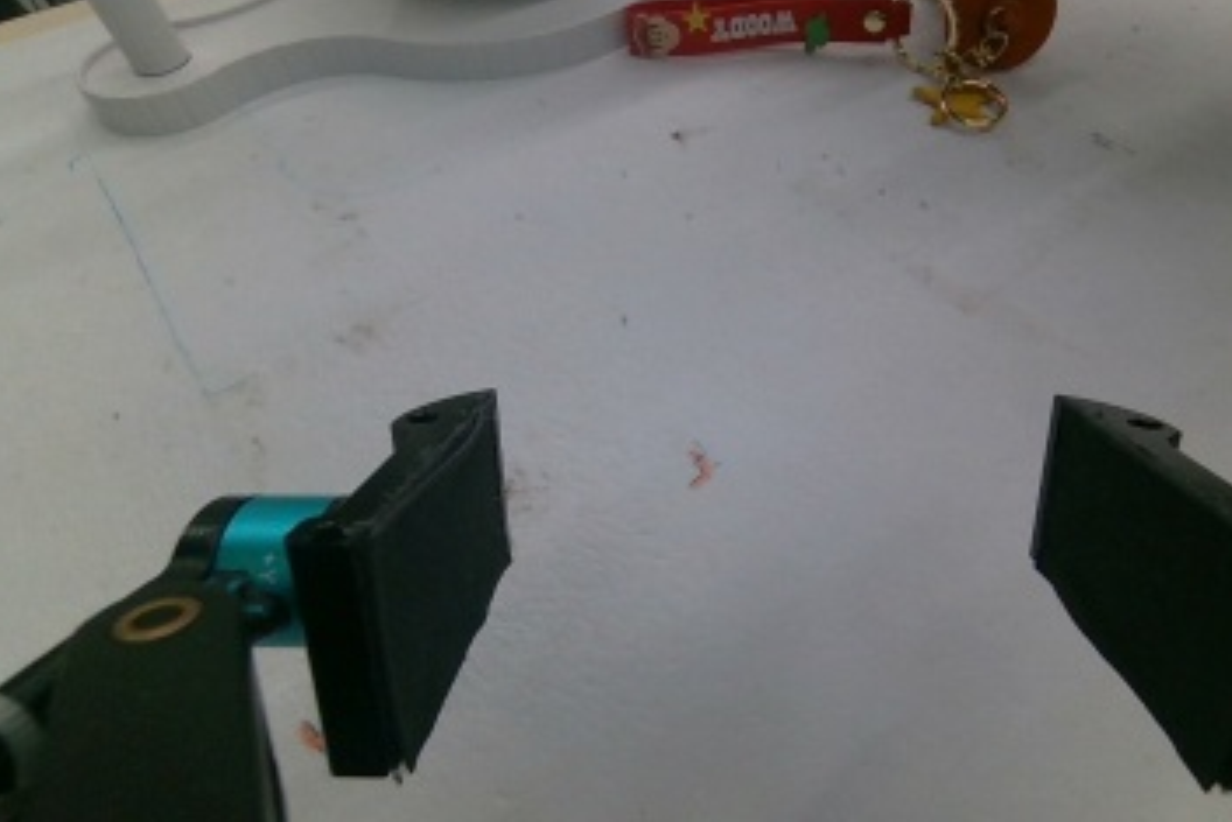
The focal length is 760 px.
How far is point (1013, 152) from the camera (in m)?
0.263
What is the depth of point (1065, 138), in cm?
26.8
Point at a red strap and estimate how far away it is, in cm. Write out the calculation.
Location: (687, 26)
Endpoints: (628, 27), (907, 22)
Size in the image = sqrt((907 - 628)**2 + (27 - 22)**2) = 279 px
Real size ~ 10.9 cm
Distance = focal length * real size / size in the image = 760 * 10.9 / 279 = 29.7 cm
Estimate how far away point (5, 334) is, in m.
0.224
